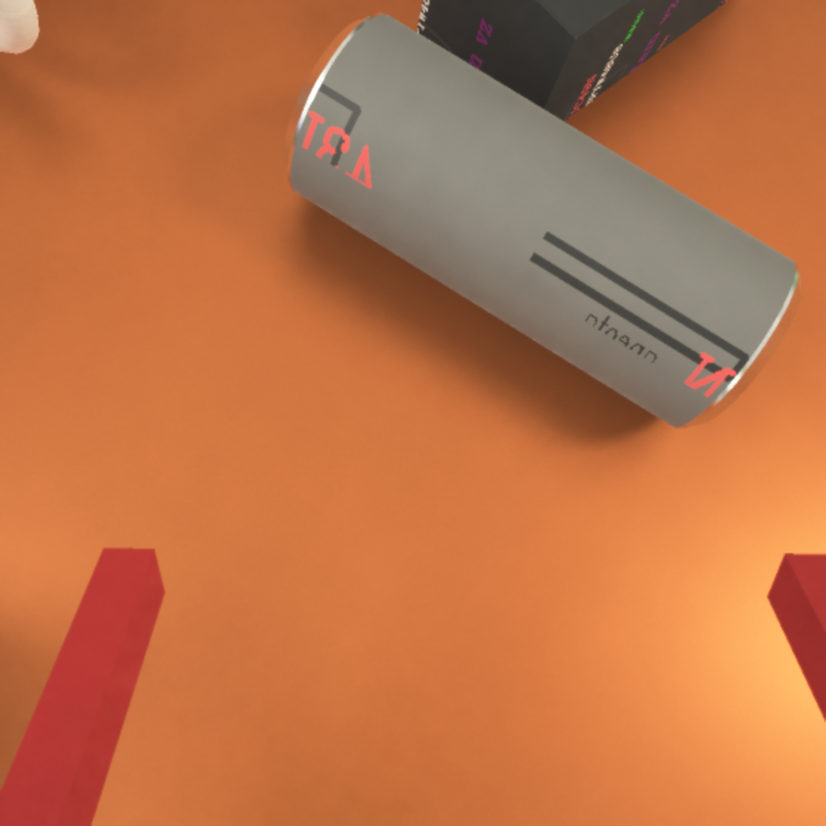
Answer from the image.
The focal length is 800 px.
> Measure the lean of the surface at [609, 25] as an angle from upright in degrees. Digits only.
0
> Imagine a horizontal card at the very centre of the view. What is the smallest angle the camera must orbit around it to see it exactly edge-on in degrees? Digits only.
70
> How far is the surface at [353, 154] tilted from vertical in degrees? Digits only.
38
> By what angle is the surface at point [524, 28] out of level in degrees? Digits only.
90
